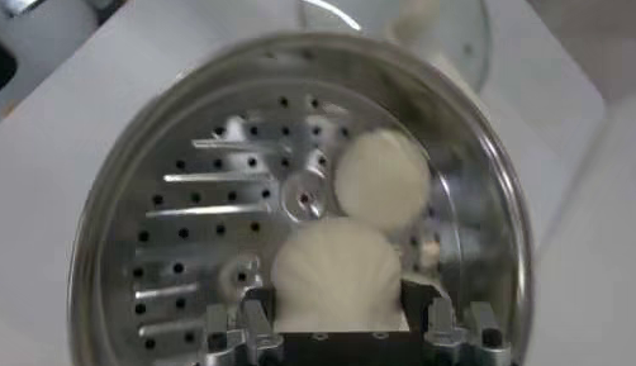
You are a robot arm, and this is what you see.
How far from the camera would you say the point at (190, 94) is?
A. 23.7 cm
B. 11.7 cm
C. 48.2 cm
A
Between the point at (124, 104) and the point at (104, 17), which is at greater depth?
A. the point at (104, 17)
B. the point at (124, 104)
A
Along the viewing direction, how far away is the point at (426, 241)?
A. 217.8 cm
B. 62.9 cm
C. 33.8 cm
D. 117.1 cm
C
